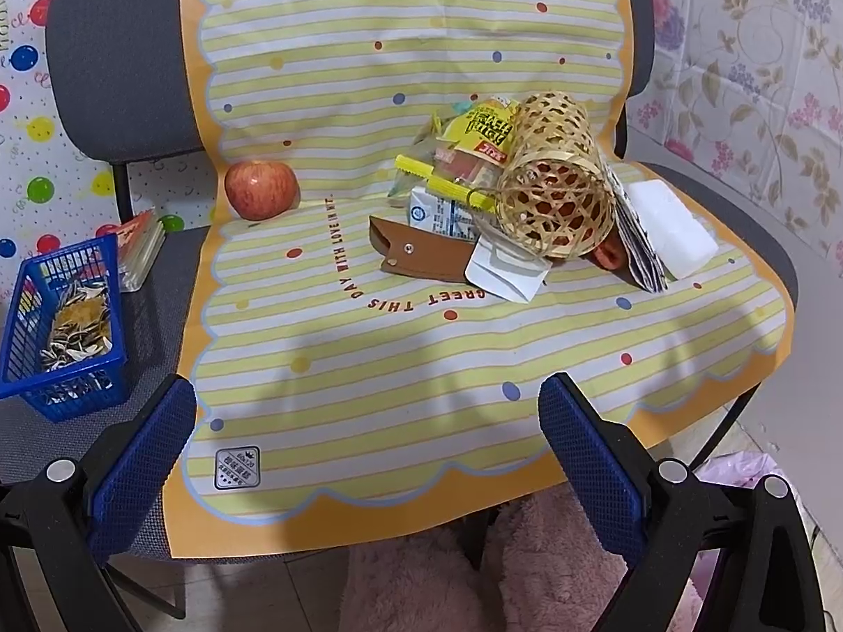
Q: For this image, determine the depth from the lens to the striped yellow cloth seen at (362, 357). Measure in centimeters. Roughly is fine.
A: About 29 centimeters
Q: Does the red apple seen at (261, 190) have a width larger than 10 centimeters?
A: No
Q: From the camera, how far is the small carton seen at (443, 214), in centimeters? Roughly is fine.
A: About 38 centimeters
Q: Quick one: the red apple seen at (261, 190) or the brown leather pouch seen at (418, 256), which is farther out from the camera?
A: The red apple
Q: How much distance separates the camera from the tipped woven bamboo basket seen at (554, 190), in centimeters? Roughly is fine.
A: About 28 centimeters
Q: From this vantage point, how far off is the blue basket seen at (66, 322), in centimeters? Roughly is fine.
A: About 30 centimeters
